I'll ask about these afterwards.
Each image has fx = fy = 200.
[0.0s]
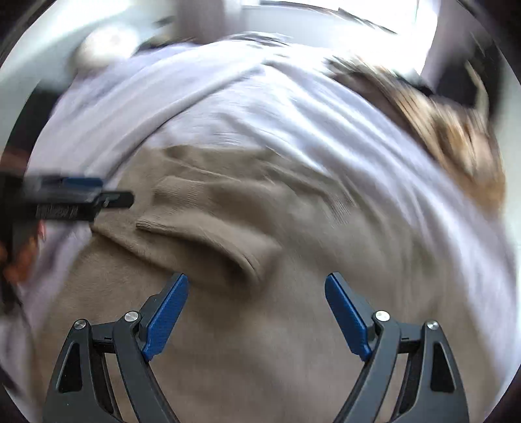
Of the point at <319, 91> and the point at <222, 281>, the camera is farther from the point at <319, 91>.
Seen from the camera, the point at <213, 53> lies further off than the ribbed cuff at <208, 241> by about 16.3 in.
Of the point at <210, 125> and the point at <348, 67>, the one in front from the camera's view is the point at <210, 125>.
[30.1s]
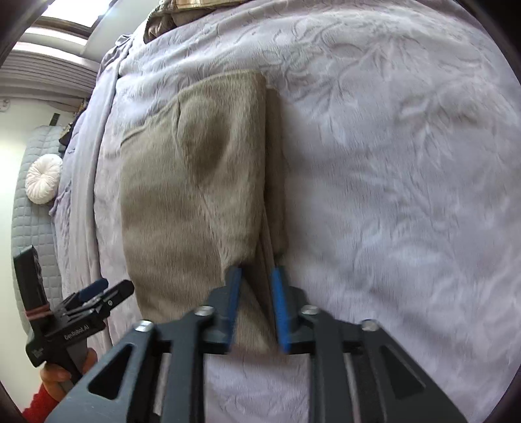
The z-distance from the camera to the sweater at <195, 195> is 6.7 in.
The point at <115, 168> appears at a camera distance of 13.5 in.
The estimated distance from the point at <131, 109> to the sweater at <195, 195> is 13.0 in.
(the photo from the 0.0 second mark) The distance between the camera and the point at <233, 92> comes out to 15.1 in.
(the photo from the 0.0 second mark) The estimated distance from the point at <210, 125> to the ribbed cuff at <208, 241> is 9.0 in.
